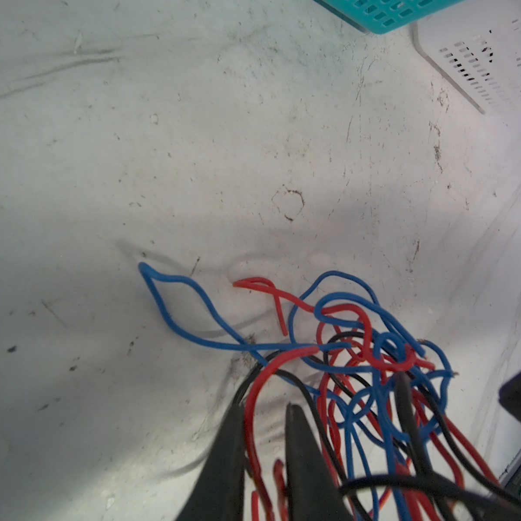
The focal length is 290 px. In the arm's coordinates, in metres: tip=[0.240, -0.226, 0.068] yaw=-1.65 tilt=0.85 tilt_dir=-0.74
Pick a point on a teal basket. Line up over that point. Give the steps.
Teal basket: pixel (374, 18)
Going straight down, the gripper lands at: (200, 392)
Error right in the image ~ 0.116 m
Error up in the image ~ 0.233 m
Image right, in the arm's axes = (cos(yaw), sin(yaw)) = (cos(-1.65), sin(-1.65)) = (-0.079, -0.997)
Image up, in the arm's axes = (-sin(yaw), cos(yaw)) = (0.997, -0.079)
Move = error right * image right + error up * image up = 0.116 * (-0.079, -0.997) + 0.233 * (0.997, -0.079) = (0.223, -0.134) m
Target = tip + move = (0.240, -0.226) + (0.223, -0.134) = (0.463, -0.360) m
Distance to move = sqrt(0.223**2 + (-0.134)**2) = 0.260 m
Lined up before moving (within 0.02 m)? 0.260 >= 0.02, so no
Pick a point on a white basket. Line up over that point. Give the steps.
White basket: pixel (519, 53)
Going straight down, the gripper lands at: (200, 392)
Error right in the image ~ 0.262 m
Error up in the image ~ 0.247 m
Image right, in the arm's axes = (cos(yaw), sin(yaw)) = (cos(-1.65), sin(-1.65)) = (-0.079, -0.997)
Image up, in the arm's axes = (-sin(yaw), cos(yaw)) = (0.997, -0.079)
Move = error right * image right + error up * image up = 0.262 * (-0.079, -0.997) + 0.247 * (0.997, -0.079) = (0.226, -0.281) m
Target = tip + move = (0.240, -0.226) + (0.226, -0.281) = (0.466, -0.507) m
Distance to move = sqrt(0.226**2 + (-0.281)**2) = 0.361 m
Lined up before moving (within 0.02 m)? 0.361 >= 0.02, so no
